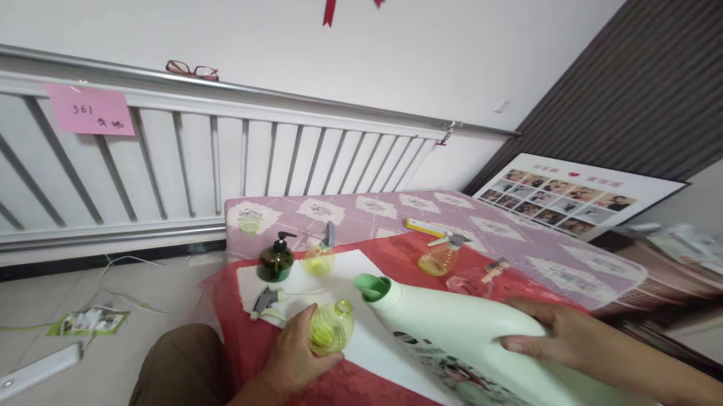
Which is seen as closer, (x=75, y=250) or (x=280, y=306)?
(x=280, y=306)

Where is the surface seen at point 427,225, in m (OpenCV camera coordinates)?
(0.258, 0.120, 0.965)

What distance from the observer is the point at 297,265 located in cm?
53.6

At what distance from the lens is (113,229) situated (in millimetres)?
573

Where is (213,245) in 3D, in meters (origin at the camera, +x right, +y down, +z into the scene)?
(-0.825, 0.330, 0.996)

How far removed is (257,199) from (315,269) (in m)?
0.473

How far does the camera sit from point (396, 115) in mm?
951

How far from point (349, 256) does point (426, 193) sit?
92.9 cm

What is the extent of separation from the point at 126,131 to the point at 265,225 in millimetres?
535

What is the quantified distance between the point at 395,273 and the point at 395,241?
16.9 cm

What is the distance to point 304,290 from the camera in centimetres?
46.7

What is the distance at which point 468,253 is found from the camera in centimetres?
87.4

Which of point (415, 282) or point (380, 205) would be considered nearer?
point (415, 282)

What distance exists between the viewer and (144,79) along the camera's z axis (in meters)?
0.374

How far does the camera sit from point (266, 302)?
15.84 inches

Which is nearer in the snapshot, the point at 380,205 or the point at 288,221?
the point at 288,221

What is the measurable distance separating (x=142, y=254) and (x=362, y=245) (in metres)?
1.043

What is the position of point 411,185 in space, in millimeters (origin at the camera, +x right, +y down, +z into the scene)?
(293, -146, 1414)

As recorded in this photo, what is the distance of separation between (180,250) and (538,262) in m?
1.536

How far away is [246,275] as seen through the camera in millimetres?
449

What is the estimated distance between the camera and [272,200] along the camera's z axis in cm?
82.5
